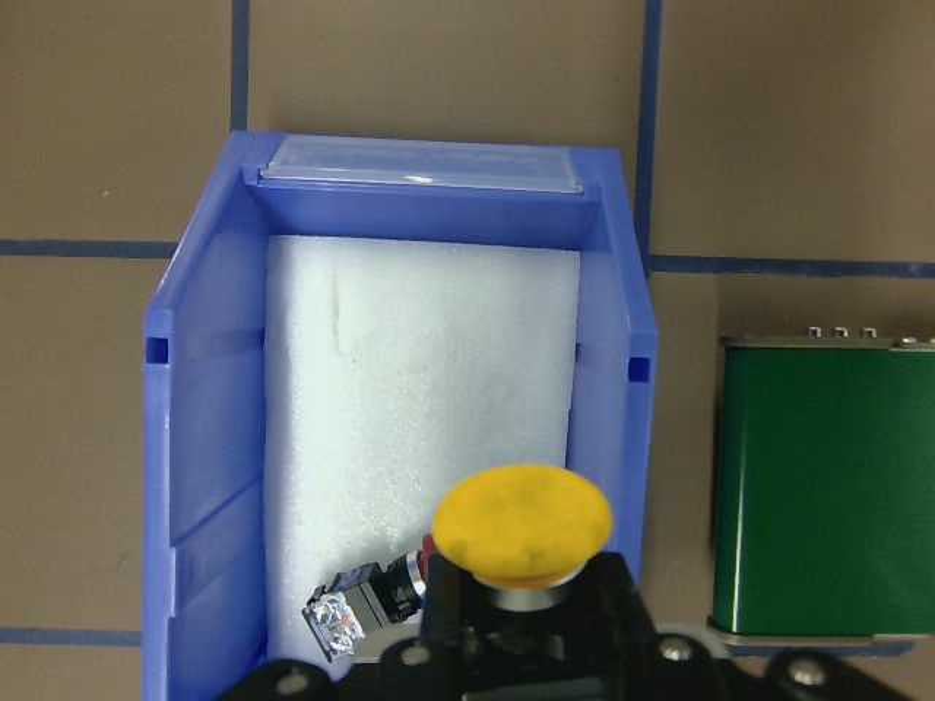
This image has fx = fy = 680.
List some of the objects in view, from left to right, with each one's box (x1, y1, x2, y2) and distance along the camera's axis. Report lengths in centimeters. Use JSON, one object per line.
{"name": "blue plastic bin", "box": [143, 133, 657, 701], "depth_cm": 30.9}
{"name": "white foam sheet", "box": [264, 237, 579, 676], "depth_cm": 37.6}
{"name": "green metal box", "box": [711, 337, 935, 638], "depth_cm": 34.4}

